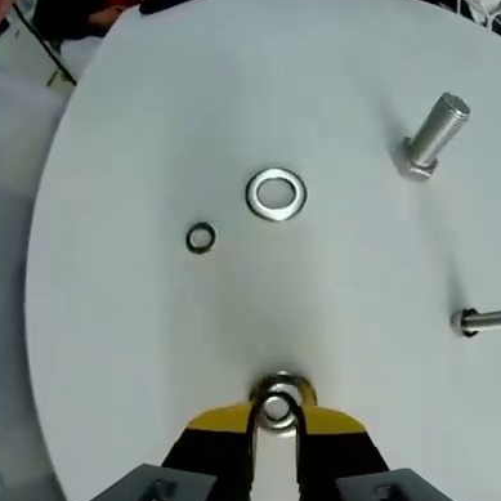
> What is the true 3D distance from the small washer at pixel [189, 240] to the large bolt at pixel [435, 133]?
It's about 16.1 cm.
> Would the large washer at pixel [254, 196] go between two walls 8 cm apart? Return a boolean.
true
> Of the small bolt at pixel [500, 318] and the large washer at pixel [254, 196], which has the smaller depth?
the small bolt
